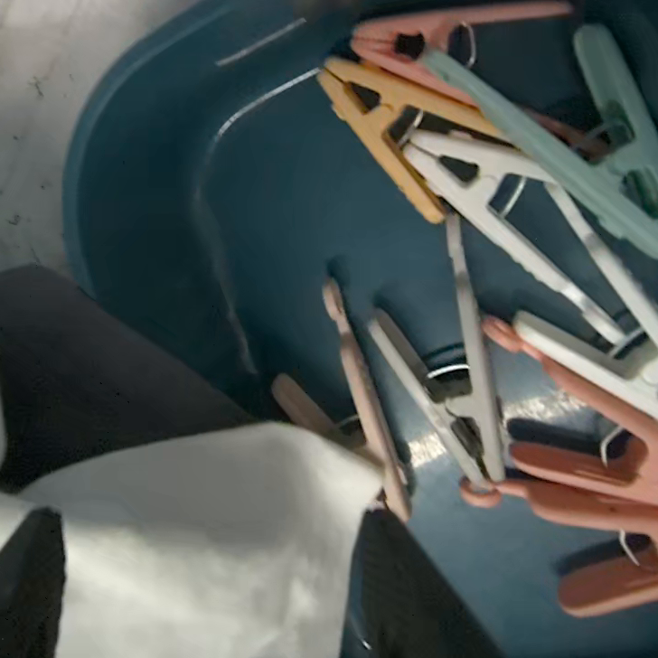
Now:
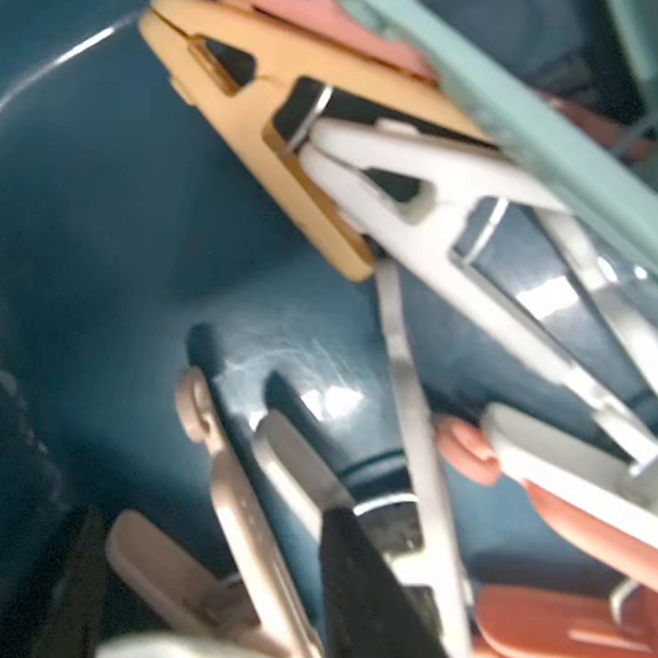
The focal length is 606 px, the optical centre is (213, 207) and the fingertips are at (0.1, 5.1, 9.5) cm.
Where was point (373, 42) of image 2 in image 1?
[446, 87]
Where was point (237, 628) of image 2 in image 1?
[352, 444]
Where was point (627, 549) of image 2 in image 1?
[601, 398]
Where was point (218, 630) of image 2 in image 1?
[338, 449]
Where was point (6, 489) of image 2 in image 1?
[214, 354]
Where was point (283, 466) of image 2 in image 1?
[384, 338]
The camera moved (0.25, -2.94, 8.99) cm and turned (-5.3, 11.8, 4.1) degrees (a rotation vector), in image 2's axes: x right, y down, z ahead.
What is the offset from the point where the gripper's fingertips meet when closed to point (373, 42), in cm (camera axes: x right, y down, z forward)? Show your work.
Same point in image 1: (446, 87)
Lens distortion: small
With the camera's turn undone = (446, 87) rotated by (5.3, -11.8, -4.1) degrees = (305, 24)
Disparity in x = 305 - 373 = -68 px
Pixels from centre = 305 - 213 = 92 px
Depth = (focal length × move right - pixels from centre × move ahead) / disparity = (606 × 0.25 - 92 × 8.99) / (-68) = (151.5 - 827.08) / (-68) = -675.58 / (-68) = 9.9 cm
Right of the camera ≈ 2.6 cm
Down from the camera ≈ -2.5 cm
From the fingertips = (right, down, depth) - fingertips = (2.6, -2.5, 9.9) - (0.1, 5.1, 9.5) = (2.5, -7.6, 0.4) cm
If I closed now, would that point be between the fingertips? no
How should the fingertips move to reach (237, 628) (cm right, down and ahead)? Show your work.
Same point in image 1: (352, 444)
Lens distortion: small
With the camera's turn undone = (352, 444) rotated by (5.3, -11.8, -4.1) degrees = (236, 370)
Disparity in y = 370 - 628 = -258 px
Pixels from centre = 370 - 207 = 163 px
Depth = (focal length × move down - pixels from centre × move ahead) / disparity = (606 × (-2.94) - 163 × 8.99) / (-258) = (-1781.64 - 1465.37) / (-258) = -3247.01 / (-258) = 12.6 cm
Right of the camera ≈ 0.5 cm
Down from the camera ≈ 8.2 cm
From the fingertips = (right, down, depth) - fingertips = (0.5, 8.2, 12.6) - (0.1, 5.1, 9.5) = (0.4, 3.1, 3.1) cm
If I closed now, would that point be between the fingertips? no
